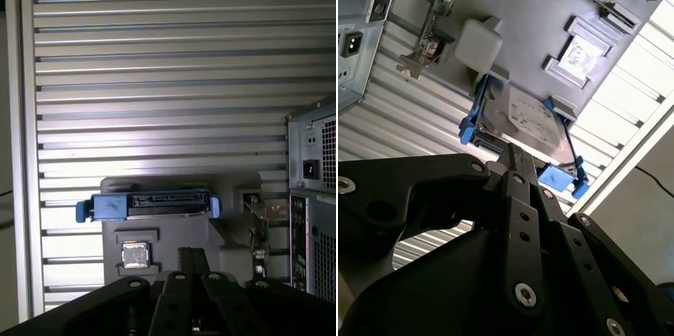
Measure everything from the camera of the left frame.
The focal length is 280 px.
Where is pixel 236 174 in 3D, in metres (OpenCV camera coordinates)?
(0.093, 0.009, 0.375)

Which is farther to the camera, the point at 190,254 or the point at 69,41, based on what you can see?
the point at 69,41

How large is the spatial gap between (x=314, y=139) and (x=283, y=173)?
0.215 feet

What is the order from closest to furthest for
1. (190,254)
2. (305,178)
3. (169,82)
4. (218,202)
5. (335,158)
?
(190,254) → (218,202) → (335,158) → (305,178) → (169,82)

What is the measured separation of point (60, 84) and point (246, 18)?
26.9 cm

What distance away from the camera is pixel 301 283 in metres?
0.337

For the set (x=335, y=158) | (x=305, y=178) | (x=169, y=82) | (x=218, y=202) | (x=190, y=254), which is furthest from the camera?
(x=169, y=82)

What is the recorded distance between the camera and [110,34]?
1.243 feet

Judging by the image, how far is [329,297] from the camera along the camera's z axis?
0.280 metres

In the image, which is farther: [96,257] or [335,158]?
[96,257]

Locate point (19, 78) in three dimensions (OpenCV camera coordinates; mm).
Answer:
(-205, -123, 381)

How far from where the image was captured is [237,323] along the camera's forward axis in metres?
0.080

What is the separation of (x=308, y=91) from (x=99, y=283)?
39.0 centimetres

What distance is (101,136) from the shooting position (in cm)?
38.0

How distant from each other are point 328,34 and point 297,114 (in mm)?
135

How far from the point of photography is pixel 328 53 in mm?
375

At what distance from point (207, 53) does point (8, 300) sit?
1.314m

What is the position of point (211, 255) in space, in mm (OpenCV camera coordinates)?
(59, 118, 371)

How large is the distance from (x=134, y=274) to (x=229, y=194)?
0.165m

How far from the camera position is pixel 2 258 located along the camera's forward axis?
3.854 ft

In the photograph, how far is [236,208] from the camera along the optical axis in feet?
1.158

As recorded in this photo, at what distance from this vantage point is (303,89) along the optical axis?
376 mm
